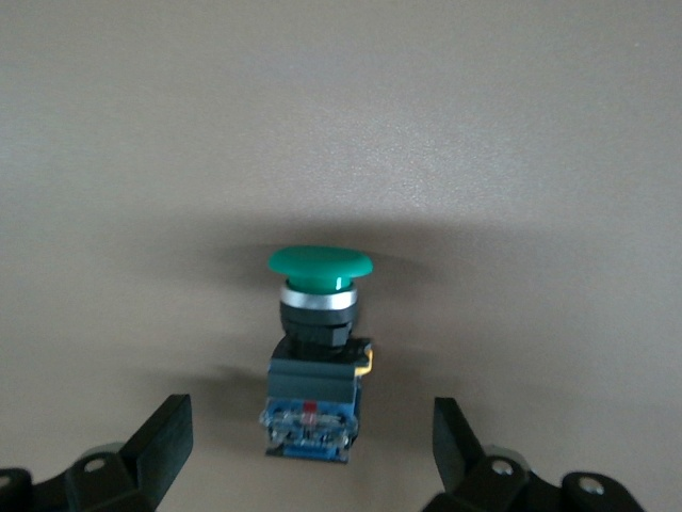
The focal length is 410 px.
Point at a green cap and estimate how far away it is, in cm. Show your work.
Pixel: (315, 269)
Edges: (271, 269), (372, 269)
Size in the image = 372 - 271 = 101 px
True size ≈ 3.8 cm
Distance = focal length · true size / size in the image = 410 · 3.8 / 101 = 15.4 cm
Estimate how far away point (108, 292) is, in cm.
18.5
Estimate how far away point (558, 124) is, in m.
0.160
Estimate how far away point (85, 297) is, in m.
0.186
